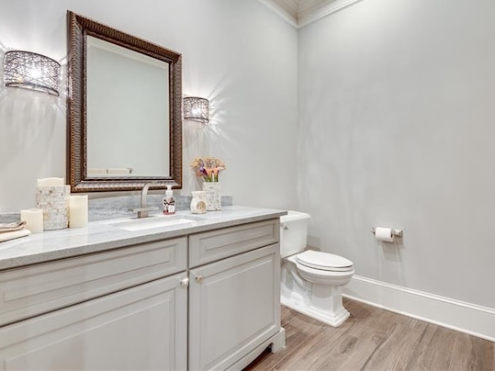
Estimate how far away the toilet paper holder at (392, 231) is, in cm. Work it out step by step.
Edges: (371, 230), (402, 233)
Physical size ≈ 26.2 cm
Size in pixels = √((402 - 371)² + (233 - 230)²) = 31 px
Focal length ≈ 280 px
Distance from the camera = focal length · physical size / size in pixels = 280 · 26.2 / 31 = 236.6 cm
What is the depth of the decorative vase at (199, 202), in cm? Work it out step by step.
Edges: (198, 190), (198, 213)
Physical size ≈ 15.0 cm
Size in pixels = 213 - 190 = 23 px
Distance from the camera = focal length · physical size / size in pixels = 280 · 15.0 / 23 = 182.6 cm
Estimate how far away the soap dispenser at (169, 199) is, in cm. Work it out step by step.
Edges: (168, 185), (169, 214)
Physical size ≈ 18.5 cm
Size in pixels = √((169 - 168)² + (214 - 185)²) = 29 px
Distance from the camera = focal length · physical size / size in pixels = 280 · 18.5 / 29 = 178.6 cm
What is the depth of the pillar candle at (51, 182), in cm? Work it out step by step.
Edges: (36, 181), (65, 181)
Physical size ≈ 13.0 cm
Size in pixels = 65 - 36 = 29 px
Distance from the camera = focal length · physical size / size in pixels = 280 · 13.0 / 29 = 125.5 cm
